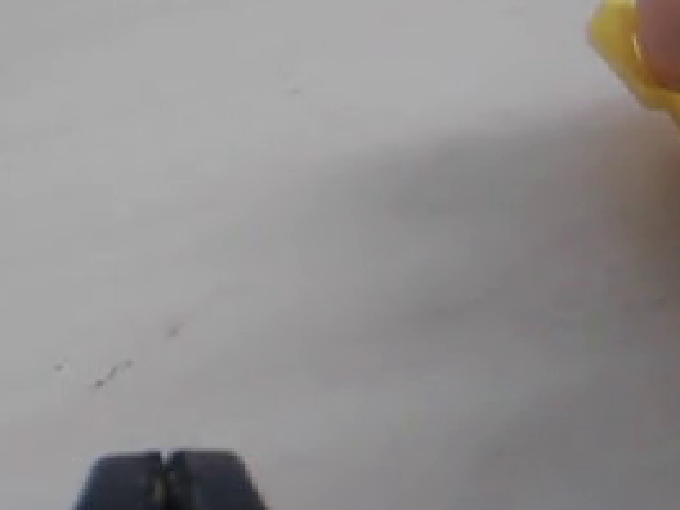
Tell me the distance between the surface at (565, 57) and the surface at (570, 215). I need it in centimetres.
It comes to 9.3 cm.
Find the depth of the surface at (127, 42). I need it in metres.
0.521 m or so.
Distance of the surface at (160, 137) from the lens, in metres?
It's about 0.458 m away.
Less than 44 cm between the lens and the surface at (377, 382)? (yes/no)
yes
